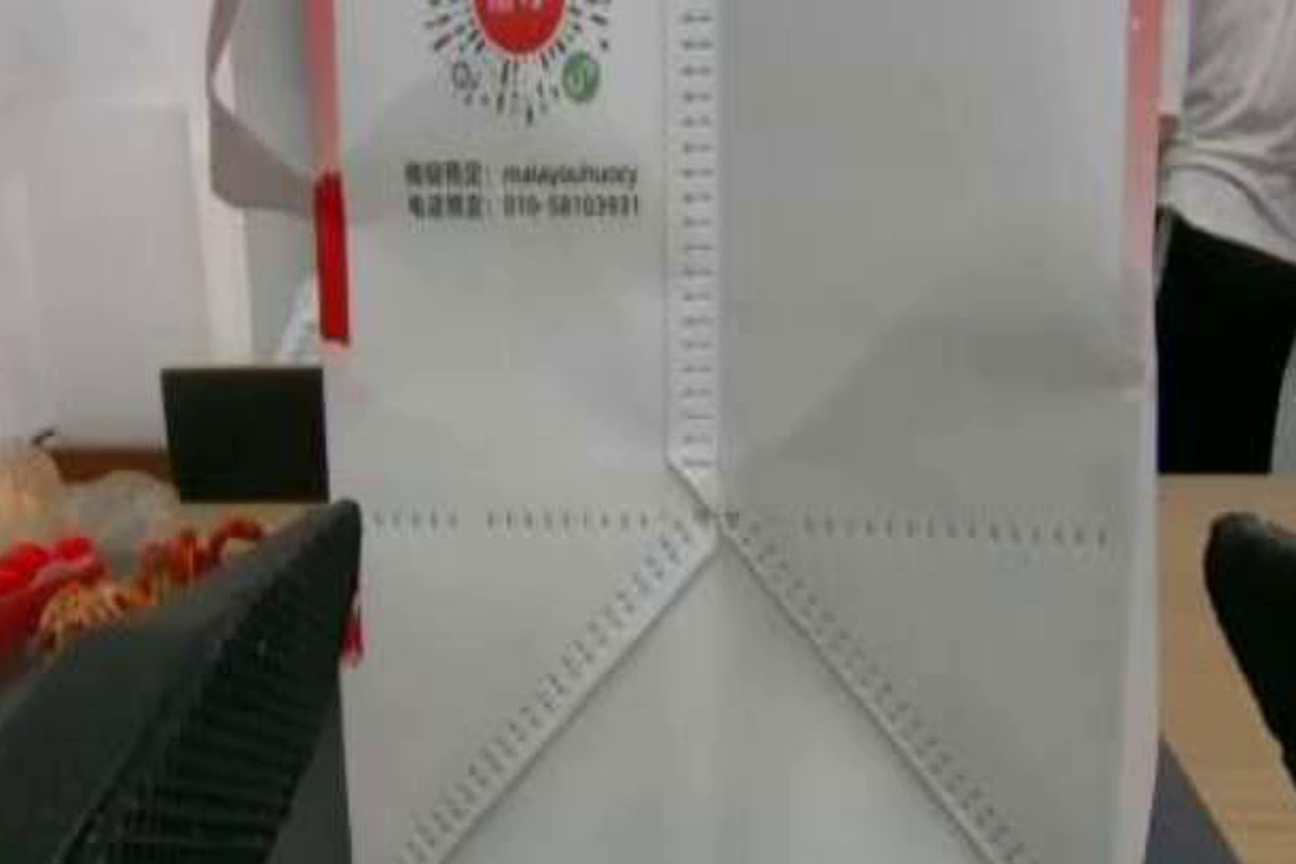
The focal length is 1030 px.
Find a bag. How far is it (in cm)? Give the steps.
Location: (740, 45)
Endpoints: (326, 354), (1150, 368)
Apparent size = sqrt((1150 - 326)**2 + (368 - 354)**2) = 824 px
Physical size ~ 18.9 cm
Depth = focal length * physical size / apparent size = 1030 * 18.9 / 824 = 23.6 cm
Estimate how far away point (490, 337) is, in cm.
24.3
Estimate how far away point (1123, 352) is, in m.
0.22
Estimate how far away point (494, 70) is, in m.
0.23
